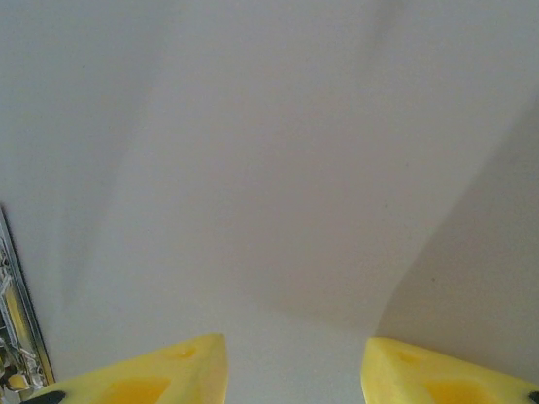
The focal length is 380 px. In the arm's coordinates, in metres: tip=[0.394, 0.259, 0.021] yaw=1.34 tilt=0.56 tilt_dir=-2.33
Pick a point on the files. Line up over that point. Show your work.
Files: pixel (11, 313)
Spot straight below the gripper: (311, 341)
Error right in the image ≈ -0.144 m
Error up in the image ≈ -0.022 m (as if seen from straight overhead; perspective puts the point's pixel above the landing spot)
Image right, in the arm's axes = (cos(yaw), sin(yaw)) = (cos(1.34), sin(1.34)) = (0.229, 0.973)
Image up, in the arm's axes = (-sin(yaw), cos(yaw)) = (-0.973, 0.229)
Move = error right × image right + error up × image up = -0.144 × (0.229, 0.973) + (-0.022) × (-0.973, 0.229) = (-0.012, -0.145) m
Goal = tip + move = (0.394, 0.259) + (-0.012, -0.145) = (0.382, 0.114) m
Distance to move = √((-0.012)² + (-0.145)²) = 0.145 m
Lined up before moving (within 0.02 m)? 0.145 ≥ 0.02, so no
